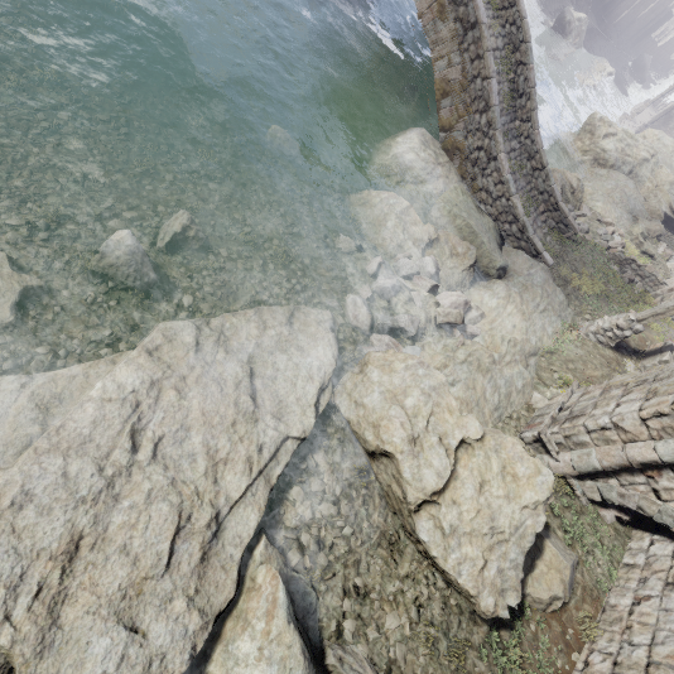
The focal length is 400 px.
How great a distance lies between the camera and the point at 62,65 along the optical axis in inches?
352

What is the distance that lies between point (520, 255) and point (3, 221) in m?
13.6

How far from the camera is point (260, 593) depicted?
5.16 meters

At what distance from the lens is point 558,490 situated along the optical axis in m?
8.78

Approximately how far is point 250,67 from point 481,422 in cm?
1231

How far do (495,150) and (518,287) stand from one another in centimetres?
455

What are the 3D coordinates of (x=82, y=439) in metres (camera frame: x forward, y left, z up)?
(5.09, 3.27, -1.32)

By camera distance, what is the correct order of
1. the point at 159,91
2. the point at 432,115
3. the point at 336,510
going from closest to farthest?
1. the point at 336,510
2. the point at 159,91
3. the point at 432,115

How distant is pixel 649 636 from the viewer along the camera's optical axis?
259 inches

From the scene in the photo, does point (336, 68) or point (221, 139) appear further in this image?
point (336, 68)

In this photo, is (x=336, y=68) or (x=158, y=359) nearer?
(x=158, y=359)

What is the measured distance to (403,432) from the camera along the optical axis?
21.0ft

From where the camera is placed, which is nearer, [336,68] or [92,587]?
[92,587]

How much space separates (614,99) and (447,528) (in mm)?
68800

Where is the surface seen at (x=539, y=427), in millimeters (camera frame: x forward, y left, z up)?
(9226, -4547, -2035)

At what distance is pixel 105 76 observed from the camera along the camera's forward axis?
31.0 feet

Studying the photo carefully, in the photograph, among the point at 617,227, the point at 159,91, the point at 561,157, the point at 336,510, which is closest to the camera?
the point at 336,510

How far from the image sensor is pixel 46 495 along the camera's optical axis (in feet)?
15.1

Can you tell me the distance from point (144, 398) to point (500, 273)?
423 inches

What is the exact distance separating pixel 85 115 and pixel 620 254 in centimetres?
1882

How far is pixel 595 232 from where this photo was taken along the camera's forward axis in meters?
18.4

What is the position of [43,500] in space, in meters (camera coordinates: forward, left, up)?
(4.56, 3.38, -1.88)

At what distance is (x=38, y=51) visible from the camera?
874cm
